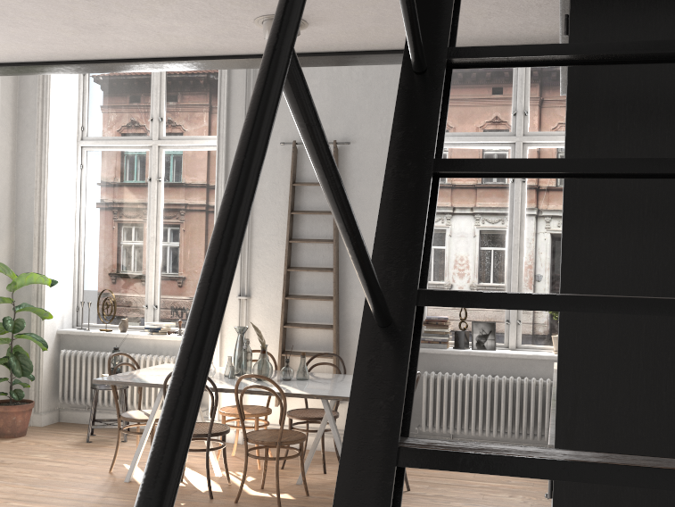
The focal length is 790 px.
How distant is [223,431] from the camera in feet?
18.7

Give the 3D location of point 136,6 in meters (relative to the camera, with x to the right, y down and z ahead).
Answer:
(-0.64, -0.79, 2.59)

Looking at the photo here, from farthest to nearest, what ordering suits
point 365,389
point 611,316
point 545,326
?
point 545,326
point 611,316
point 365,389

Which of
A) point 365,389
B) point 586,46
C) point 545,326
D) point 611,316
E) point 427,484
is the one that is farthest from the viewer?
point 545,326

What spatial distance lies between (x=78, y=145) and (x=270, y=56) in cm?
822

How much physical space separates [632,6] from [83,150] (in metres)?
7.61

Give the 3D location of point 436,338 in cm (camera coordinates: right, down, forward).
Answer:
(90, 77, 712)

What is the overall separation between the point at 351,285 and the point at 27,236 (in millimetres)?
3368

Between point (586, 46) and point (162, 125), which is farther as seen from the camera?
point (162, 125)

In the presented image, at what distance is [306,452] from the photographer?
23.1 feet

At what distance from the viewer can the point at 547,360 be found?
6.87 m

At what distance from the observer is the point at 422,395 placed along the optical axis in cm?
717

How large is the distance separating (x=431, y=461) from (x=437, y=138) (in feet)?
1.96

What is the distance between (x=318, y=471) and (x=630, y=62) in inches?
215

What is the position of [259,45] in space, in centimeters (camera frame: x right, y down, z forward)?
(-29, -77, 298)

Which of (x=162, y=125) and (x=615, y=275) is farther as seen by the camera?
(x=162, y=125)

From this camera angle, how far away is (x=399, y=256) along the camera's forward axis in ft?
4.00

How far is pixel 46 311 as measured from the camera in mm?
7728

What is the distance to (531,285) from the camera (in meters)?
7.16

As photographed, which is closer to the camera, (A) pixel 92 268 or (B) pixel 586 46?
(B) pixel 586 46

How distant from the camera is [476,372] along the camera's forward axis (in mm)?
7036

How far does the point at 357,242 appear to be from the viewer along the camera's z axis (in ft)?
3.21

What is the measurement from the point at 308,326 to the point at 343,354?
16.2 inches
